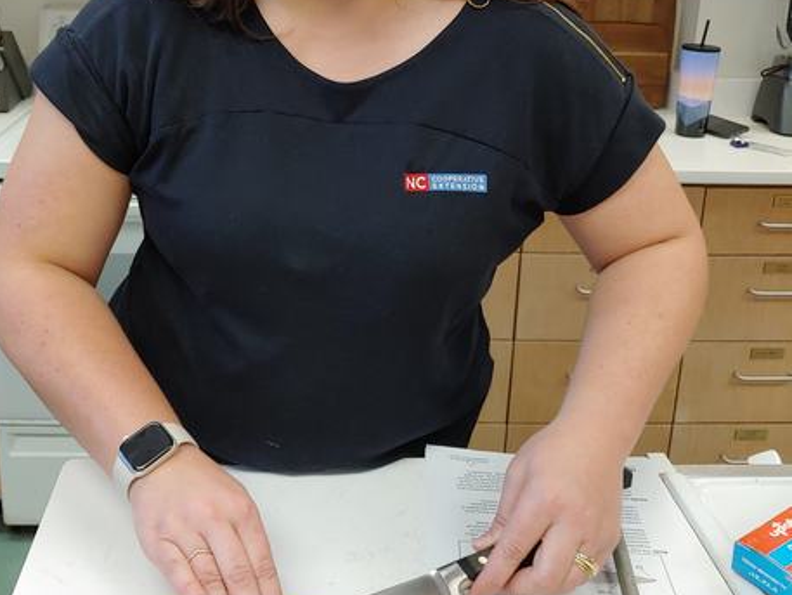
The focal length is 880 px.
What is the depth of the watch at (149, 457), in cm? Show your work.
Edge pixels: (114, 480), (184, 428)
True span ~ 7.5 cm
Apparent span = sqrt((184 - 114)**2 + (480 - 428)**2) = 87 px
Depth = focal length * true span / apparent span = 880 * 7.5 / 87 = 75.9 cm
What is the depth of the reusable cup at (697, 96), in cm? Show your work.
Edge pixels: (700, 43), (691, 137)
True span ~ 22.4 cm
Apparent span = sqrt((700 - 691)**2 + (137 - 43)**2) = 94 px
Depth = focal length * true span / apparent span = 880 * 22.4 / 94 = 209.7 cm
